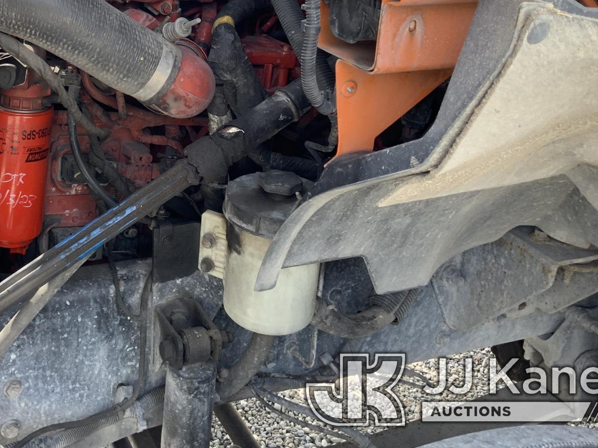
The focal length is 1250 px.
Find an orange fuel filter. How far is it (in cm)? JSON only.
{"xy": [16, 165], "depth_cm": 150.7}
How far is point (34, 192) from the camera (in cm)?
152.9
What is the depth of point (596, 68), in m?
1.149
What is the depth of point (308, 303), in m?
1.444
